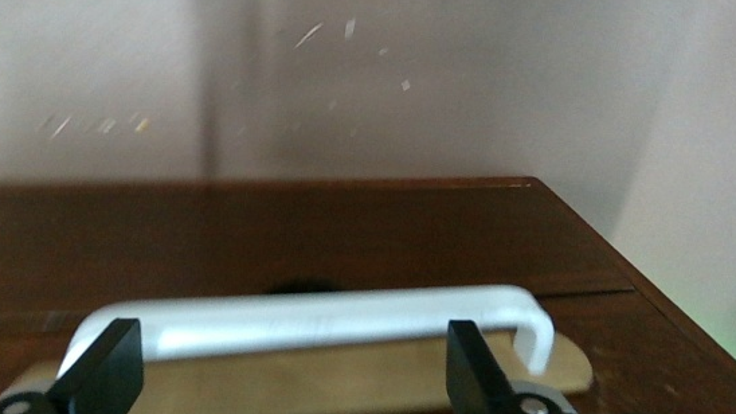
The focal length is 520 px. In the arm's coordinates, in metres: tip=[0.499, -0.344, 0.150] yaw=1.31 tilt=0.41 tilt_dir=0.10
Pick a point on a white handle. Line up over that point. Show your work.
White handle: pixel (310, 320)
Spot straight below the gripper: (294, 334)
Gap right in the image: about 0.005 m
Gap up in the image: about 0.003 m
Image right, in the arm's axes = (cos(yaw), sin(yaw)) = (cos(1.31), sin(1.31)) = (0.258, 0.966)
Image up, in the arm's axes = (-sin(yaw), cos(yaw)) = (-0.966, 0.258)
Move = gap right * image right + gap up * image up = 0.005 * (0.258, 0.966) + 0.003 * (-0.966, 0.258) = (-0.002, 0.006) m
Target = tip + move = (0.499, -0.344) + (-0.002, 0.006) = (0.497, -0.338) m
Length of the move = sqrt((-0.002)^2 + 0.006^2) = 0.006 m
Already lined up (within 0.02 m)? 0.006 < 0.02, so yes
